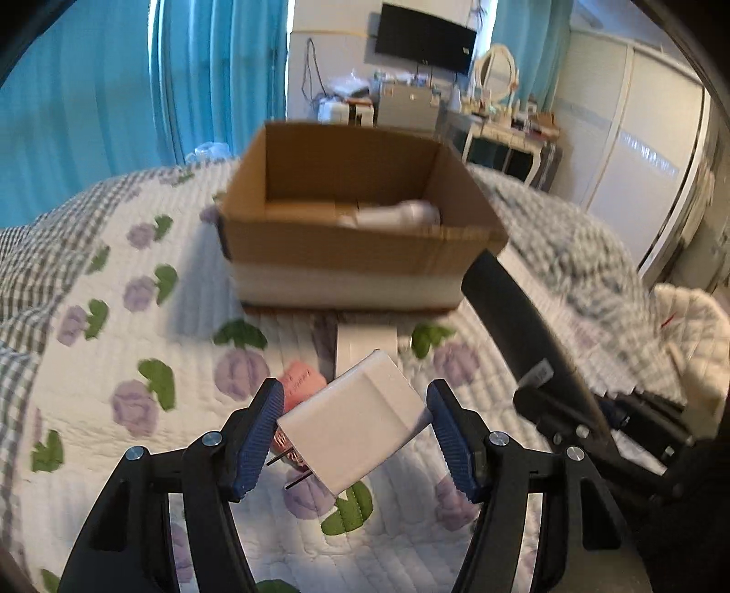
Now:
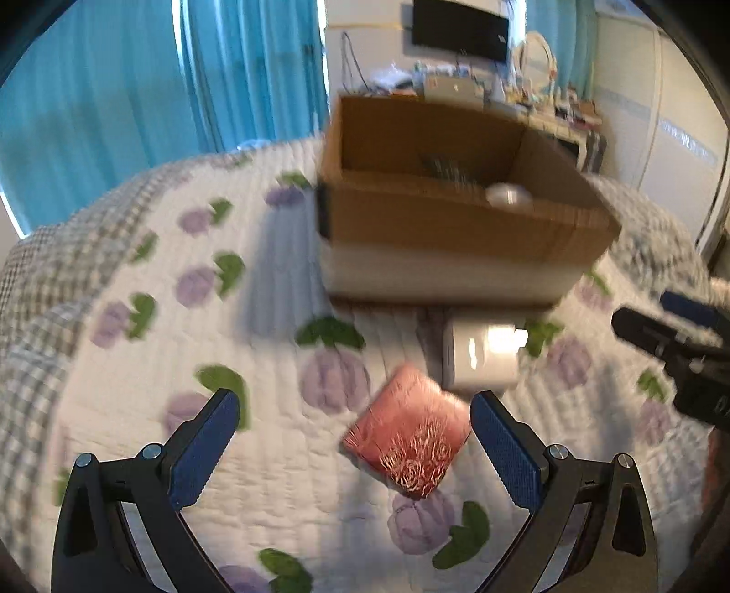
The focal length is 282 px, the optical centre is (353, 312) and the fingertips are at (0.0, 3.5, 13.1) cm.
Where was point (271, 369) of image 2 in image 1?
[193, 363]
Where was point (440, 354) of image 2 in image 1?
[332, 354]
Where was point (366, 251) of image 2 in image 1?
[259, 267]
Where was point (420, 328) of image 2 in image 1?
[316, 330]
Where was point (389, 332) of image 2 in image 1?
[288, 334]
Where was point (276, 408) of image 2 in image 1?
[196, 393]
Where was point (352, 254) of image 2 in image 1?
[250, 271]
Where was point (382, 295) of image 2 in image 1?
[280, 304]
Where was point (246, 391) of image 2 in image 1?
[174, 380]
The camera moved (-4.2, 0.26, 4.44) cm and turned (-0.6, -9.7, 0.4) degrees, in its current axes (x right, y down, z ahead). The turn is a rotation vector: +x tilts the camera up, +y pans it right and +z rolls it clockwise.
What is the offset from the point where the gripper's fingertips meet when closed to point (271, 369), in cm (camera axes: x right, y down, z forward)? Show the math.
Match in image 1: (193, 363)
Lens distortion: too large to triangulate
Depth by eye ≈ 18.2 cm
Right of the camera ≈ -5.6 cm
Down from the camera ≈ 3.9 cm
From the fingertips = (right, down, depth) − fingertips = (-5.6, 3.9, 18.2) − (0.0, 3.5, 13.1) = (-5.6, 0.4, 5.1) cm
Would the fingertips close on that exact spot? no
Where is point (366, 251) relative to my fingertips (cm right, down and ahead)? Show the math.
Match in image 1: (259, 267)
Lens distortion: too large to triangulate
Depth by eye ≈ 15.5 cm
Right of the camera = (x − centre x) × depth / focal length = (366 − 353) × 15.5 / 282 = 0.7 cm
Down from the camera = (y − centre y) × depth / focal length = (251 − 312) × 15.5 / 282 = -3.4 cm
From the fingertips = (right, down, depth) − fingertips = (0.7, -3.4, 15.5) − (0.0, 3.5, 13.1) = (0.7, -6.9, 2.4) cm
Would the fingertips close on that exact spot? no
